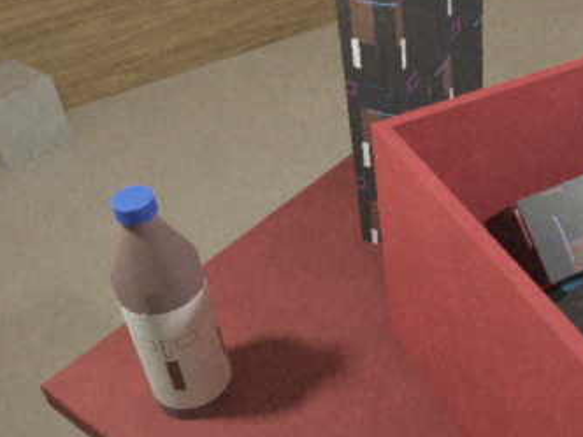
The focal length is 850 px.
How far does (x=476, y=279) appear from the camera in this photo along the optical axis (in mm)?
532

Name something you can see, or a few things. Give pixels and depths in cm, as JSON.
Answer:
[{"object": "bottle", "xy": [169, 309], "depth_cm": 64.4}]

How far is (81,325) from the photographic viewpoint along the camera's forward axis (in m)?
2.194

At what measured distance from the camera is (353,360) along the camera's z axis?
74.6cm

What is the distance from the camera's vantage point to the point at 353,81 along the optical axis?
0.752 m

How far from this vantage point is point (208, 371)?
0.697 metres

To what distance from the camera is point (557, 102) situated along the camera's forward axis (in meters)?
0.671

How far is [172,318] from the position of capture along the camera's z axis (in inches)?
25.58

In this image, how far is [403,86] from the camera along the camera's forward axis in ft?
2.412
